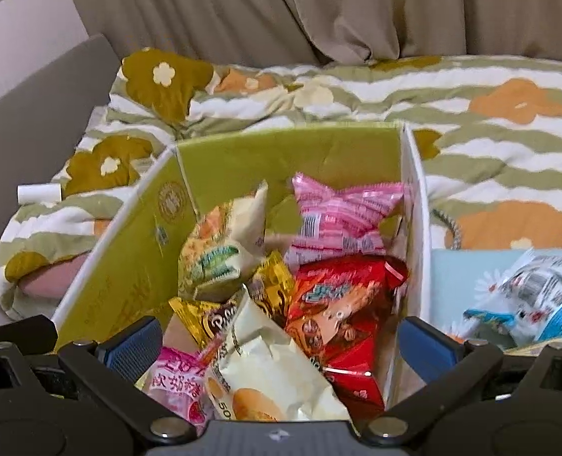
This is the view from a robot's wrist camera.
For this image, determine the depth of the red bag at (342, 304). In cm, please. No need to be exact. 25cm.
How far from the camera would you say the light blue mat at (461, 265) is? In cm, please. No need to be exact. 34cm.
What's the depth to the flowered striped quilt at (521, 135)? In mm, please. 711mm.
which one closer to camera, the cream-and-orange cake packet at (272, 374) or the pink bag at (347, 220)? The cream-and-orange cake packet.
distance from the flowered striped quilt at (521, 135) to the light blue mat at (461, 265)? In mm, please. 589mm.
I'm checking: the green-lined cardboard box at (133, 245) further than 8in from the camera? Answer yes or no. Yes.
